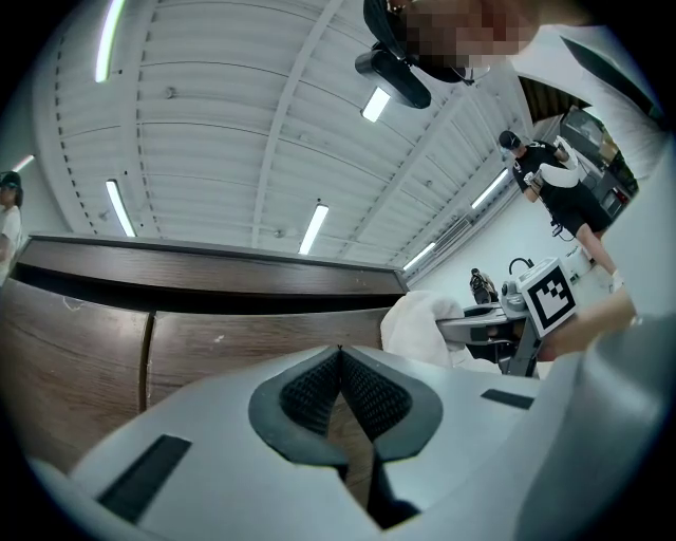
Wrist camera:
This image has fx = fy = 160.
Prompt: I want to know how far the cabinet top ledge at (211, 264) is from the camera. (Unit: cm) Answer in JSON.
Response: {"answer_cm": 16.3}

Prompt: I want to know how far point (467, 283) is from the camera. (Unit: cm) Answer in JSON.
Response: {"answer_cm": 381.4}

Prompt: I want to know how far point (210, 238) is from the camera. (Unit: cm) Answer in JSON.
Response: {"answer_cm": 247.9}

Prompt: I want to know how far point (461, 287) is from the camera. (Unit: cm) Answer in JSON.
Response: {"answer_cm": 397.3}

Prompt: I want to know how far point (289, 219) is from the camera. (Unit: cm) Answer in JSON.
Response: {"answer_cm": 267.6}

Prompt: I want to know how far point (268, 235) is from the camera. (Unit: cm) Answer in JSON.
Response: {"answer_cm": 282.3}

